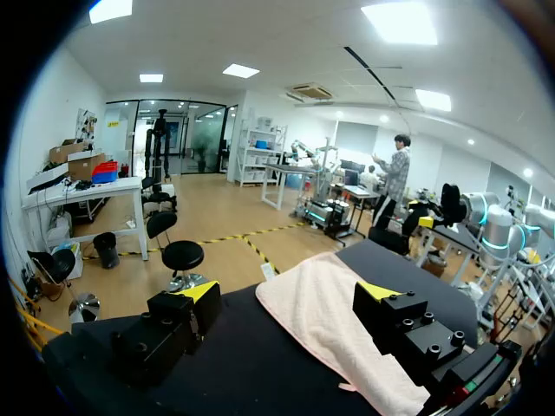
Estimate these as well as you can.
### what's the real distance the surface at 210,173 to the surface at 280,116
7.6ft

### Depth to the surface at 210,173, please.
14.8ft

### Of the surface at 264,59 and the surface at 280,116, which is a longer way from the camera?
the surface at 280,116

